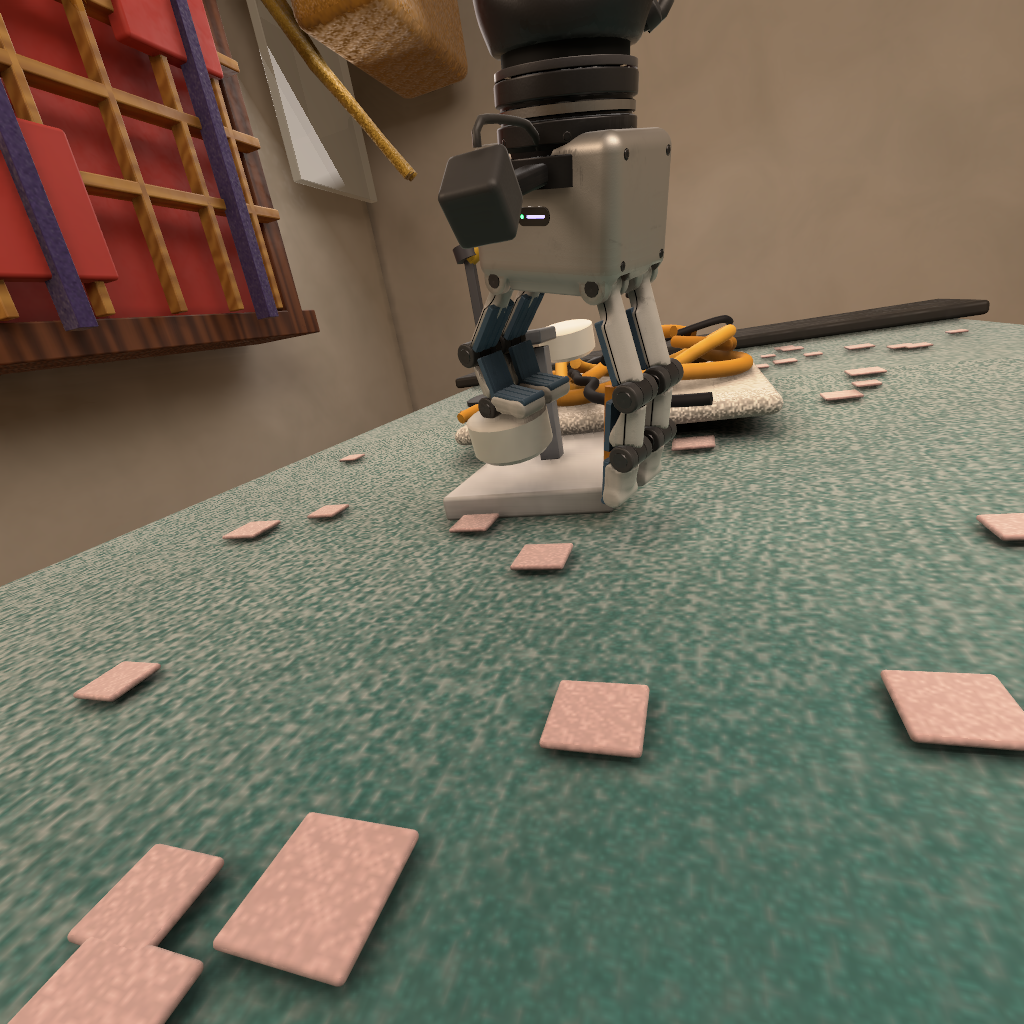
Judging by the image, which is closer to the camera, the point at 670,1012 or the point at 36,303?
the point at 670,1012

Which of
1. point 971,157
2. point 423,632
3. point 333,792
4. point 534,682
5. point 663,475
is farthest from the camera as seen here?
point 971,157

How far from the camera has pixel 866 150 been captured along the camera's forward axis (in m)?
2.227

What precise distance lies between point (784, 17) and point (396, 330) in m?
2.217

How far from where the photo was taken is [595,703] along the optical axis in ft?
0.568

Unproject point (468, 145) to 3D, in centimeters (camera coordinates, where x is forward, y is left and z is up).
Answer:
(267.0, 21.5, 181.5)

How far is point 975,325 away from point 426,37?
2161 millimetres

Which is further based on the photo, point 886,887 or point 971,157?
point 971,157

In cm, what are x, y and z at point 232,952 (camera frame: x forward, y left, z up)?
(11.9, 6.2, -9.7)

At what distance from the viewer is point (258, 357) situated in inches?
84.89

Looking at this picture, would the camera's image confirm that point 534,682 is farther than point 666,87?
No

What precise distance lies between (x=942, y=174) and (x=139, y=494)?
3.225 m

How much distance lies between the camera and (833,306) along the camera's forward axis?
2.454 m

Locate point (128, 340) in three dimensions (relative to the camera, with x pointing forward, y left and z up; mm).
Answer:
(1326, 943, 422)

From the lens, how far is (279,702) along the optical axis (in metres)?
0.213

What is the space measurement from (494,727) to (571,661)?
0.042 m

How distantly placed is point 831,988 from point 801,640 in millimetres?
114

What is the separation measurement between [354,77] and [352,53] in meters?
0.872

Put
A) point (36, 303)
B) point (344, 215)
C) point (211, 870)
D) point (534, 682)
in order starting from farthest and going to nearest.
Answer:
point (344, 215)
point (36, 303)
point (534, 682)
point (211, 870)

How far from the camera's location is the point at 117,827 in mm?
166

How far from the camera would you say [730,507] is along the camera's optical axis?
324 mm

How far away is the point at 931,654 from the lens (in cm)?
17.7

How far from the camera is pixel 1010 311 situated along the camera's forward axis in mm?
2272
